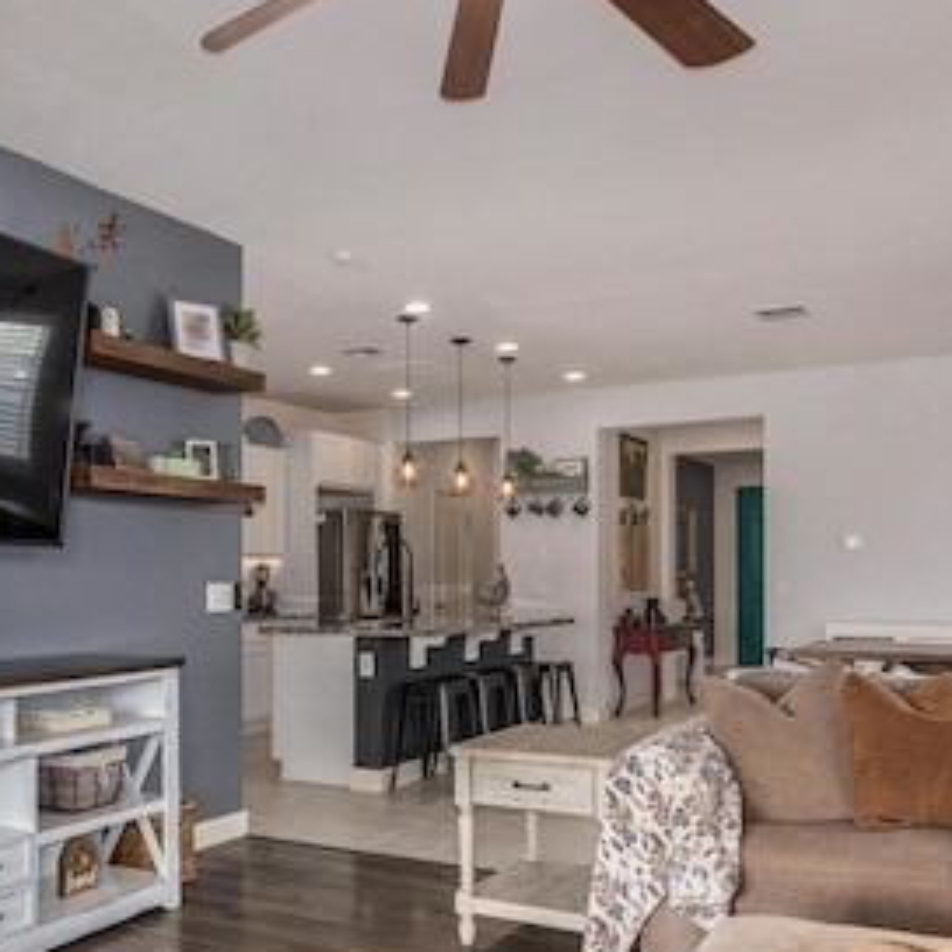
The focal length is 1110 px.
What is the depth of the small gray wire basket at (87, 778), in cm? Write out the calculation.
Endpoints: (38, 788), (125, 772)
True span ≈ 29.9 cm
Apparent span = √((125 − 38)² + (788 − 772)²) = 88 px
Depth = focal length × true span / apparent span = 1110 × 29.9 / 88 = 377.1 cm
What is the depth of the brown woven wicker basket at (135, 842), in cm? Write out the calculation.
Endpoints: (110, 854), (198, 854)
True span ≈ 32.5 cm
Apparent span = 198 − 110 = 88 px
Depth = focal length × true span / apparent span = 1110 × 32.5 / 88 = 409.9 cm
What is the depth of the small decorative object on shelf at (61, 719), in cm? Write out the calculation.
Endpoints: (20, 723), (113, 718)
True span ≈ 30.8 cm
Apparent span = √((113 − 20)² + (723 − 718)²) = 93 px
Depth = focal length × true span / apparent span = 1110 × 30.8 / 93 = 367.6 cm
